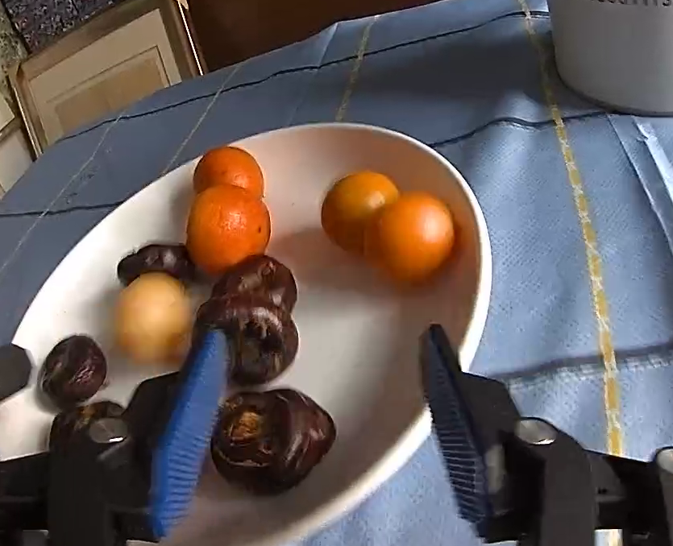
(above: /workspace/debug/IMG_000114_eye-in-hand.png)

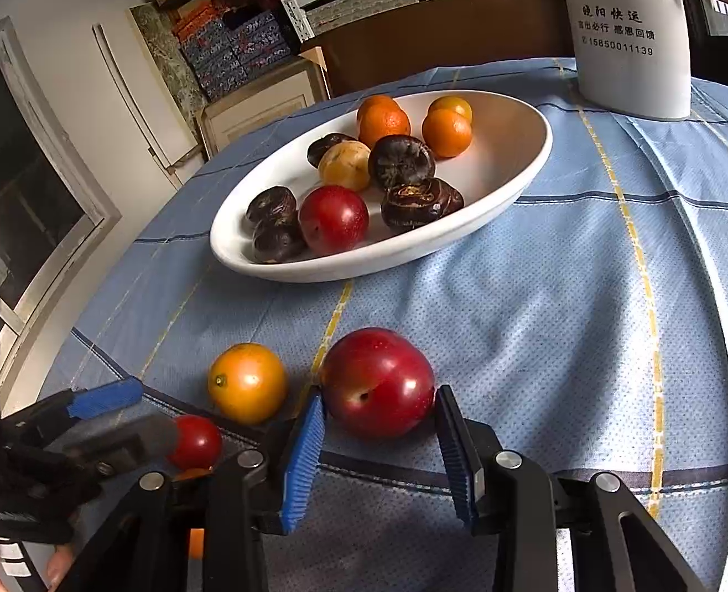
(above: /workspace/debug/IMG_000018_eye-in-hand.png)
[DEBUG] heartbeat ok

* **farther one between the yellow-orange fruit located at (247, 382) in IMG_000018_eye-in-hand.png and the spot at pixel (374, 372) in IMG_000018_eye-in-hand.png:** The yellow-orange fruit located at (247, 382) in IMG_000018_eye-in-hand.png.
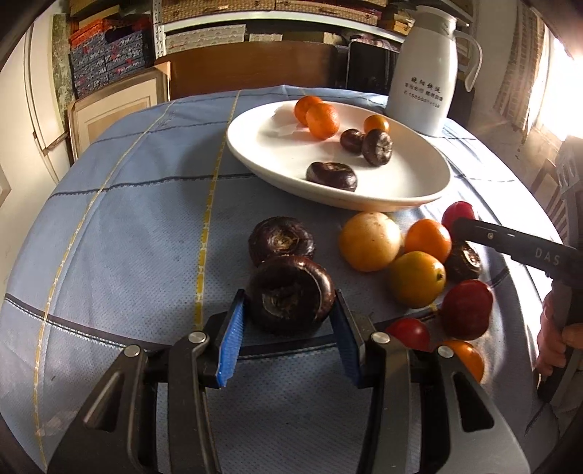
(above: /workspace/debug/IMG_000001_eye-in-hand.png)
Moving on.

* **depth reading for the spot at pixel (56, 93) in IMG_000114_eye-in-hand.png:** 116.2 cm.
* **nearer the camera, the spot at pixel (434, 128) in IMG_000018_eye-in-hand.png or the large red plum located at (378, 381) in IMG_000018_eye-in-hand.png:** The large red plum located at (378, 381) in IMG_000018_eye-in-hand.png.
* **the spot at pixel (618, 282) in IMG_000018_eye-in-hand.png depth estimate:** 12.6 cm.
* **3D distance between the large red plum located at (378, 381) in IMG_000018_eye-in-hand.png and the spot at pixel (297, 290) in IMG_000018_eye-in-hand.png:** 11.4 cm.
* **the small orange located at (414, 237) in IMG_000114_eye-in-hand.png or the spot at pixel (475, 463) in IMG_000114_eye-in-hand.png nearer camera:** The spot at pixel (475, 463) in IMG_000114_eye-in-hand.png.
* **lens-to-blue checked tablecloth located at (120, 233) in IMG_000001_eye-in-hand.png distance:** 16.0 cm.
